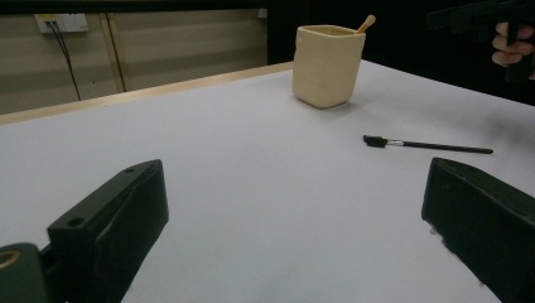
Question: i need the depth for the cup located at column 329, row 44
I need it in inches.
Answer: 14.8

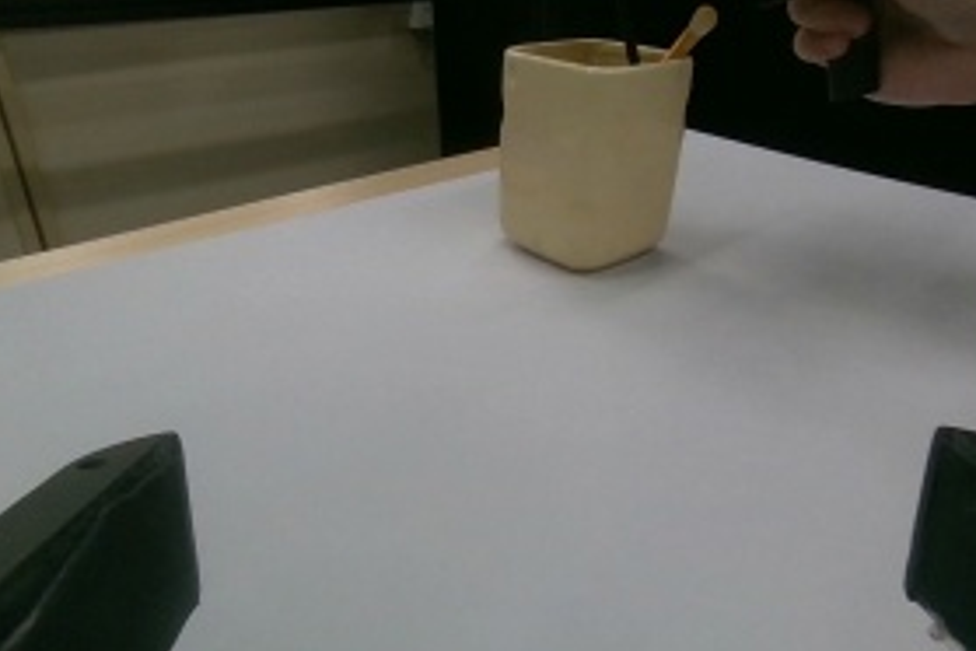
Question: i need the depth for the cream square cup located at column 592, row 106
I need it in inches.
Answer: 14.9

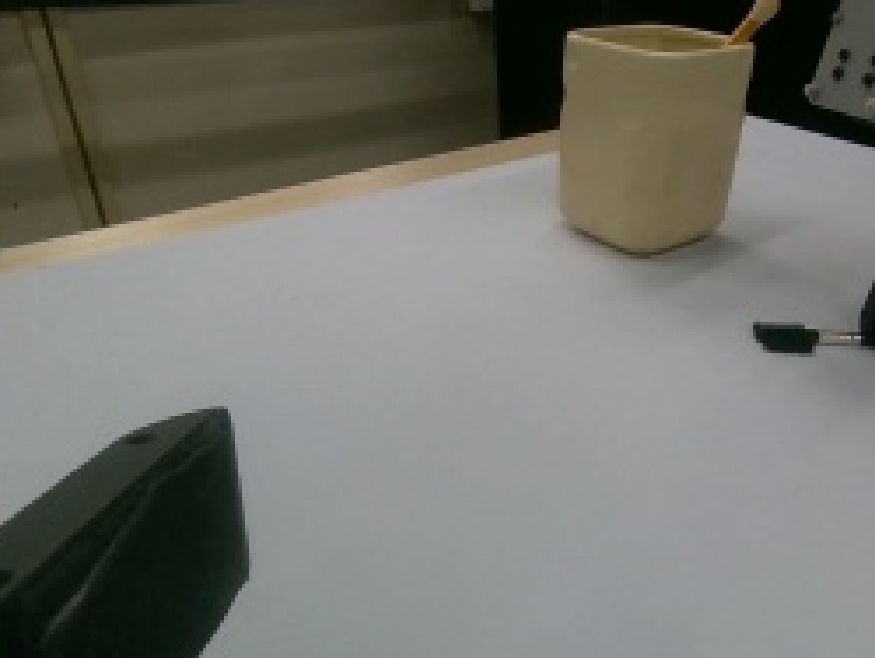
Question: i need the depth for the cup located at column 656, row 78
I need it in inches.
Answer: 14.9

